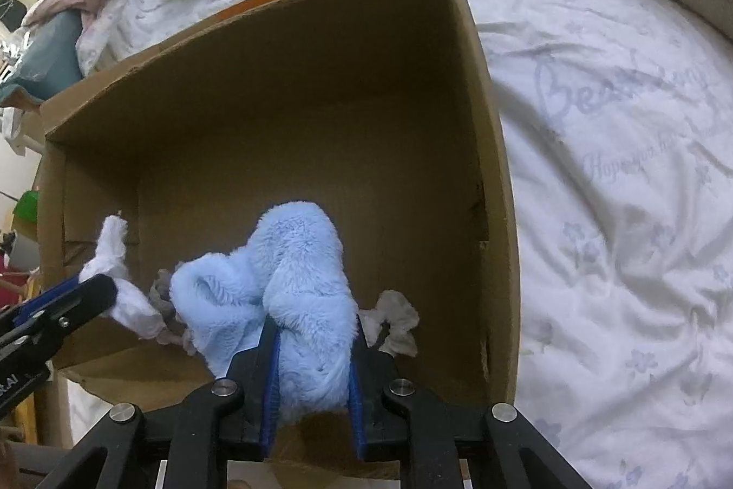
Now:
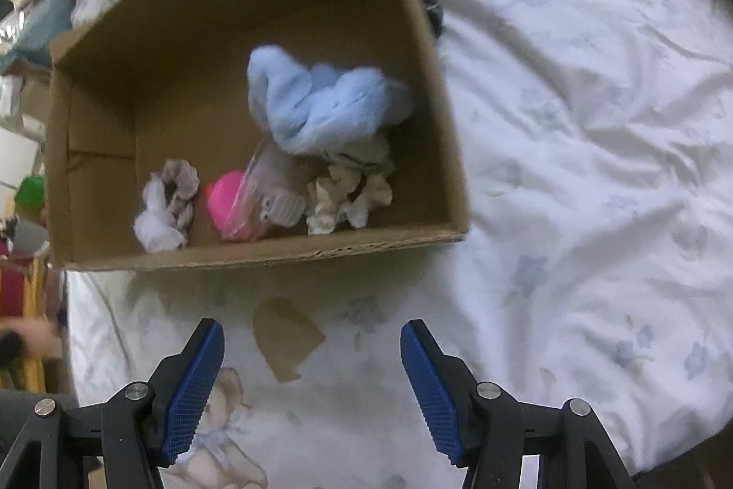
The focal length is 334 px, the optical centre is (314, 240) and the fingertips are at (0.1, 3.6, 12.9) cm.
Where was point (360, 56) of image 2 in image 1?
[402, 178]
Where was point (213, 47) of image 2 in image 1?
[228, 133]
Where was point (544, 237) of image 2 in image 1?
[563, 405]
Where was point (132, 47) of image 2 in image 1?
[134, 127]
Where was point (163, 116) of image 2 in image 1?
[169, 204]
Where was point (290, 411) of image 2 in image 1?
out of view
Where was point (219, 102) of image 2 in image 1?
[230, 205]
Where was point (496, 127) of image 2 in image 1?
[534, 272]
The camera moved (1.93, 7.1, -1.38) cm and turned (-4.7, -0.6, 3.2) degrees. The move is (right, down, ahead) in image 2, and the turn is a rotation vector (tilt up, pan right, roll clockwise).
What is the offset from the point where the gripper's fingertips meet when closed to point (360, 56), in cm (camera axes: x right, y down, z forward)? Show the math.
Match in image 1: (402, 178)
Lens distortion: too large to triangulate
Estimated depth: about 20.1 cm
Right of the camera: about 3.2 cm
Down from the camera: about -12.5 cm
Offset = (right, down, depth) - fingertips = (3.2, -12.5, 20.1) - (0.1, 3.6, 12.9) = (3.1, -16.1, 7.2) cm
Between the fingers? no
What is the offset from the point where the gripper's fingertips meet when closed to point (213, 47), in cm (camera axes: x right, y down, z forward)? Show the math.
Match in image 1: (228, 133)
Lens distortion: too large to triangulate
Estimated depth: about 24.7 cm
Right of the camera: about -8.8 cm
Down from the camera: about -16.9 cm
Offset = (right, down, depth) - fingertips = (-8.8, -16.9, 24.7) - (0.1, 3.6, 12.9) = (-8.9, -20.5, 11.8) cm
Between the fingers? no
